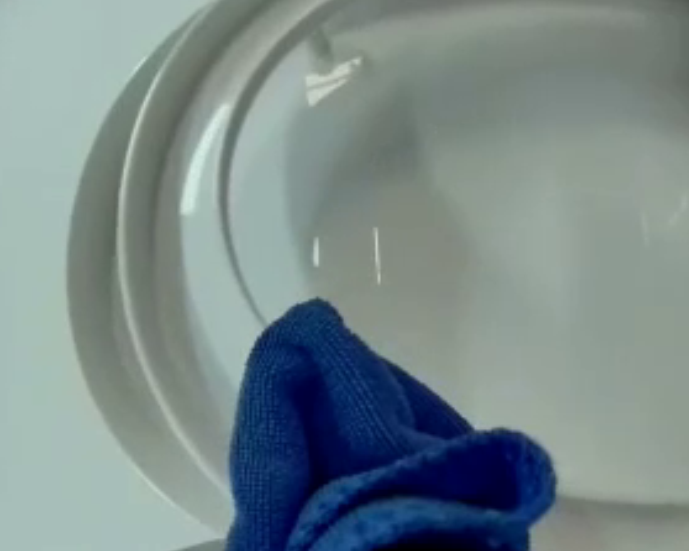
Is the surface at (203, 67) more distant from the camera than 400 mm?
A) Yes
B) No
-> B)
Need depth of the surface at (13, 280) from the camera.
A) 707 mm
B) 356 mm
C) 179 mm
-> B)
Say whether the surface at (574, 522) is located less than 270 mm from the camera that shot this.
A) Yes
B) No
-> A)
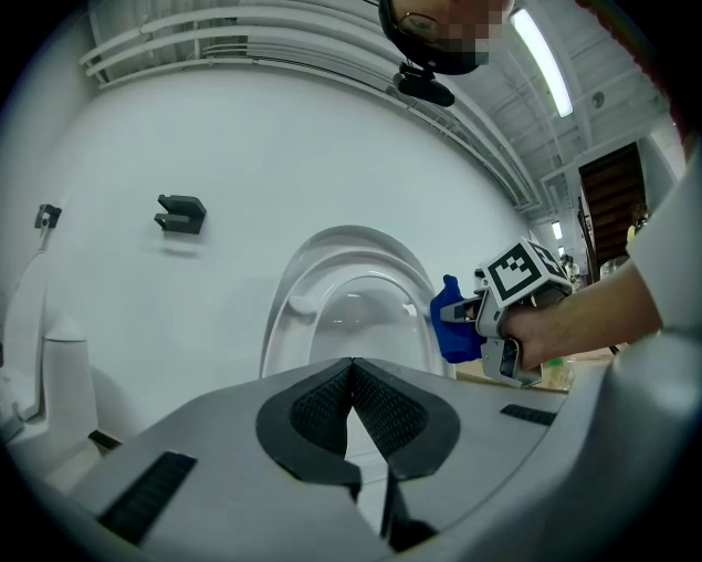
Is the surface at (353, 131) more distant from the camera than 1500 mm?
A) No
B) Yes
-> A)
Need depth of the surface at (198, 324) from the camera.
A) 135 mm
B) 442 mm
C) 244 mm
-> B)
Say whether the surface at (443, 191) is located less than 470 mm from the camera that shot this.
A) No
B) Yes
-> A)
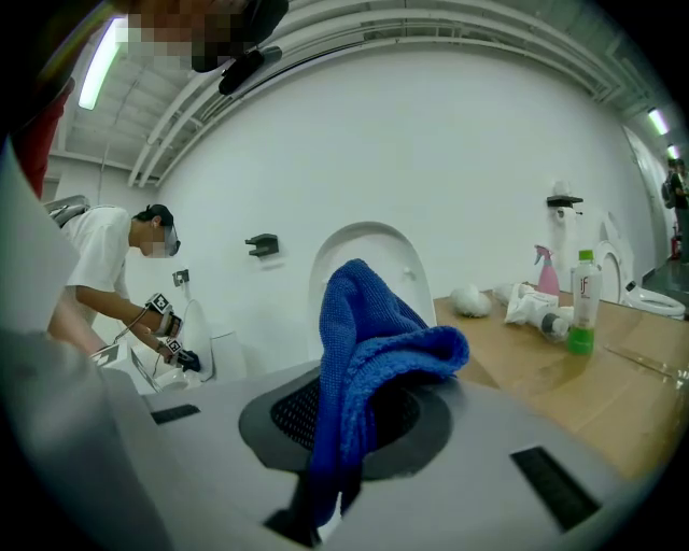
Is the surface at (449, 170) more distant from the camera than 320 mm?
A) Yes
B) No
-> A)
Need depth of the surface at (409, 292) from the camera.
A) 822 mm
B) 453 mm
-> B)
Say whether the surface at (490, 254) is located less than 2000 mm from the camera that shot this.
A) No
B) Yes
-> B)
